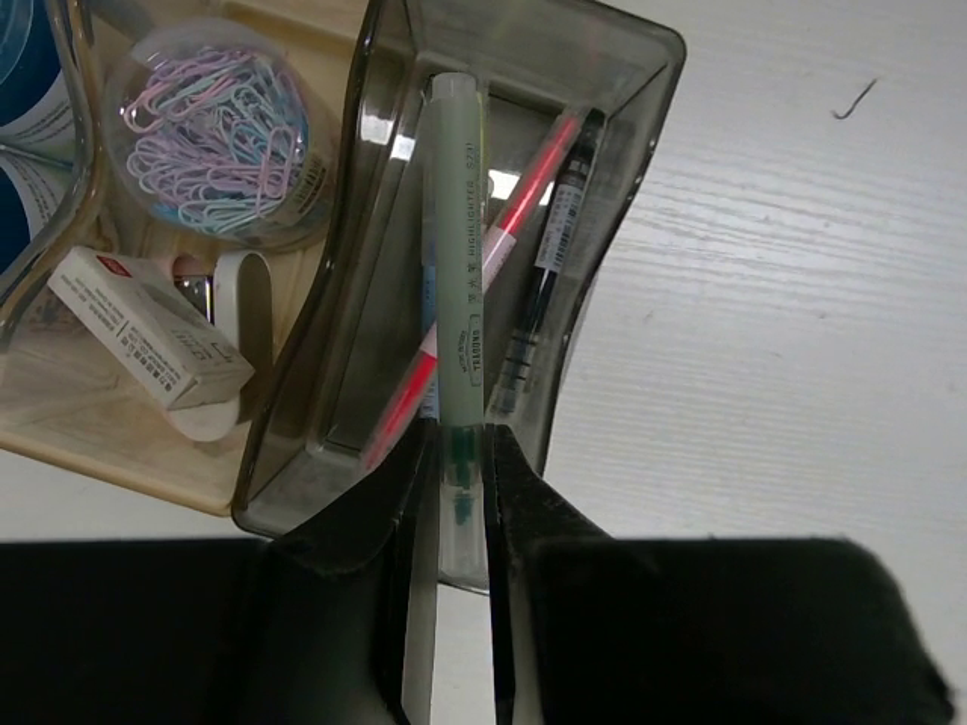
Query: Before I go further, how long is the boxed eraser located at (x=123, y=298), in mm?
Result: I'd guess 59 millimeters.
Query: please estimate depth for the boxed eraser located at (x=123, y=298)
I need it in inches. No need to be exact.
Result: About 7 inches.
